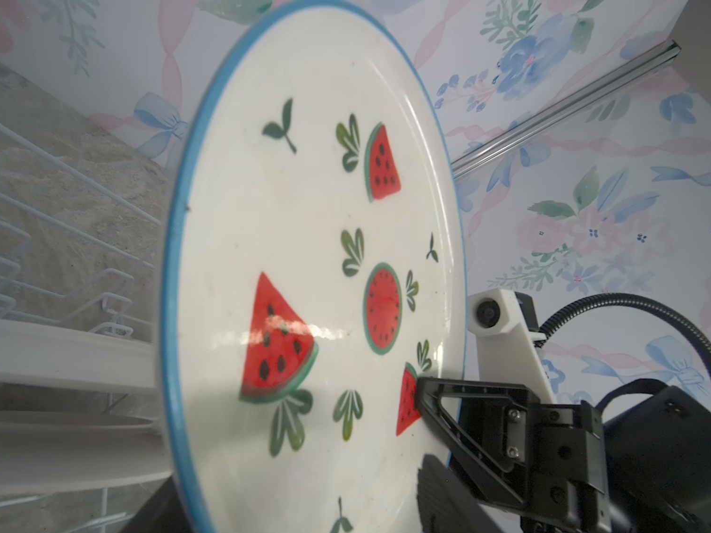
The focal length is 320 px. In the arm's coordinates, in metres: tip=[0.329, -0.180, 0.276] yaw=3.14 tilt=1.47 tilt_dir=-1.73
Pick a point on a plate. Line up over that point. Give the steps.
Plate: at (314, 293)
Where the gripper would land: (287, 480)
Offset right in the image ≈ -0.022 m (measured in the arm's xy plane; from this camera angle, the point appears right of the landing spot)
Offset up in the image ≈ 0.045 m
Image right, in the arm's axes = (cos(yaw), sin(yaw)) = (cos(3.14), sin(3.14)) = (-1.000, 0.002)
Image up, in the arm's axes = (-sin(yaw), cos(yaw)) = (-0.002, -1.000)
Move = offset right × image right + offset up × image up = -0.022 × (-1.000, 0.002) + 0.045 × (-0.002, -1.000) = (0.022, -0.045) m
New position = tip + move = (0.329, -0.180) + (0.022, -0.045) = (0.351, -0.225) m
Distance to move = √(0.022² + (-0.045)²) = 0.050 m
Lined up before the move (within 0.02 m)? 0.050 ≥ 0.02, so no
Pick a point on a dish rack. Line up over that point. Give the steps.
Dish rack: at (0, 289)
Where the gripper would land: (287, 480)
Offset right in the image ≈ -0.087 m
Offset up in the image ≈ 0.177 m
Image right, in the arm's axes = (cos(yaw), sin(yaw)) = (cos(3.14), sin(3.14)) = (-1.000, 0.002)
Image up, in the arm's axes = (-sin(yaw), cos(yaw)) = (-0.002, -1.000)
Move = offset right × image right + offset up × image up = -0.087 × (-1.000, 0.002) + 0.177 × (-0.002, -1.000) = (0.087, -0.177) m
New position = tip + move = (0.329, -0.180) + (0.087, -0.177) = (0.416, -0.357) m
Distance to move = √(0.087² + (-0.177)²) = 0.197 m
Lined up before the move (within 0.02 m)? 0.197 ≥ 0.02, so no
